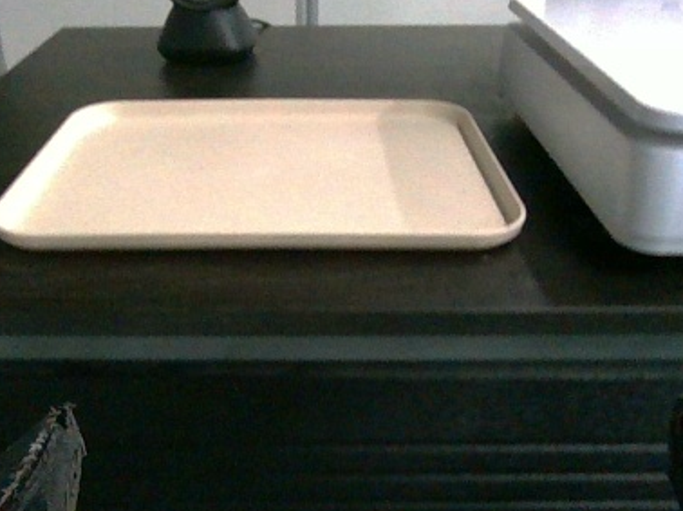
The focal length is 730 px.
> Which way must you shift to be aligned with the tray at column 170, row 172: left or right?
left
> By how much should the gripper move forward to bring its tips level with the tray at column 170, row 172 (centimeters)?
about 37.9cm
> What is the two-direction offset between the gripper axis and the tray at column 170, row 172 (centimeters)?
9.6cm left, then 12.5cm down
